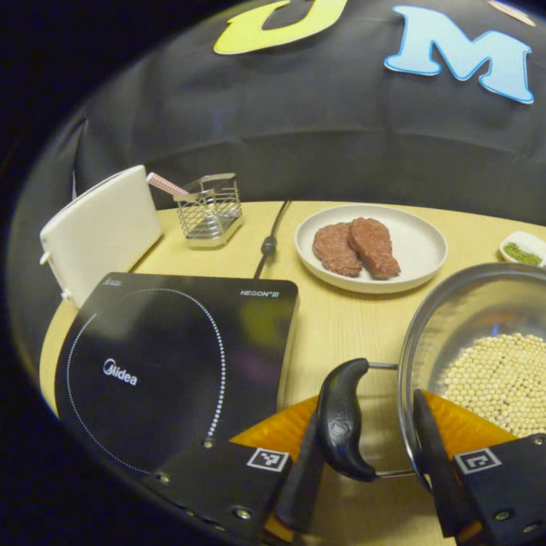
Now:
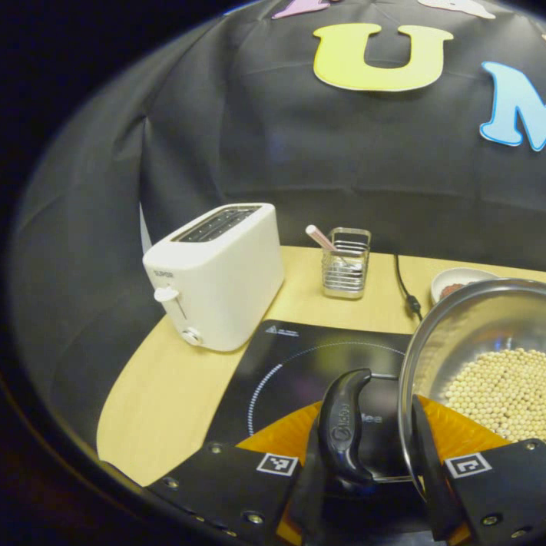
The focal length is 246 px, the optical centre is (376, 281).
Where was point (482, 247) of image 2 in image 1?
[402, 189]
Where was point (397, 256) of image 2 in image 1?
[290, 202]
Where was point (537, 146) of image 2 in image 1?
[462, 75]
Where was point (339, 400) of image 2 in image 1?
on the gripper
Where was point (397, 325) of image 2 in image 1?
[244, 275]
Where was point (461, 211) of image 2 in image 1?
[366, 146]
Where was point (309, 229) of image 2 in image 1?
[153, 176]
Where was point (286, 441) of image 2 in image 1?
on the gripper
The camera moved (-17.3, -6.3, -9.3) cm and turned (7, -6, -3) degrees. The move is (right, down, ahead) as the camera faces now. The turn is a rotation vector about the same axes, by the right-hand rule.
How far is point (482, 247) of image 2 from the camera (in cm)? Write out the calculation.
In image 1: (402, 189)
Lens distortion: too large to triangulate
Depth: about 64.6 cm
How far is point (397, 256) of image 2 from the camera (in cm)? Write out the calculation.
In image 1: (290, 202)
Lens distortion: too large to triangulate
Depth: about 58.1 cm
